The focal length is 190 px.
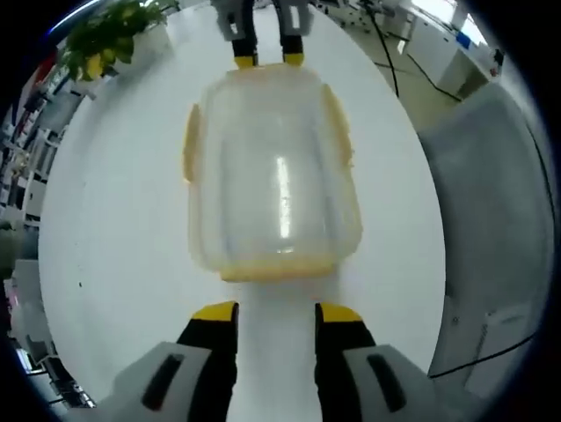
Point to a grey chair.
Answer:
(491, 218)

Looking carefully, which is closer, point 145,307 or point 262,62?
point 145,307

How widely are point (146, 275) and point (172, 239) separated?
0.209 feet

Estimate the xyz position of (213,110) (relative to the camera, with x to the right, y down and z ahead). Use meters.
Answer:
(-0.092, -0.140, 0.219)

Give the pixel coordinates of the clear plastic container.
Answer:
(276, 175)

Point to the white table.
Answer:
(113, 228)

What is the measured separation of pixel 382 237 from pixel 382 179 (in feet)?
0.212

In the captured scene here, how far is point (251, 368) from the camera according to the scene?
0.473 feet

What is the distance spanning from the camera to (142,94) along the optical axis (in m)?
0.260

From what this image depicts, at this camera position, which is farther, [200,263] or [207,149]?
[207,149]

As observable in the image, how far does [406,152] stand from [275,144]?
16.8cm

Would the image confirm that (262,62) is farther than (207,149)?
Yes

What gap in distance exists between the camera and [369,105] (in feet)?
0.687

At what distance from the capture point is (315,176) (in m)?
0.188

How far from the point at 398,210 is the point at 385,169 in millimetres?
49

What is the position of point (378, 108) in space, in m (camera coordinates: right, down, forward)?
(0.139, -0.146, 0.208)

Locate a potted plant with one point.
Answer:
(109,39)

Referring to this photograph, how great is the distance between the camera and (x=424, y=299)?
0.149 m

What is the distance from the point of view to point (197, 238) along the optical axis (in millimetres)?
180

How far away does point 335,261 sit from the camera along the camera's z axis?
0.167 metres

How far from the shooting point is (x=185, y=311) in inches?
6.39
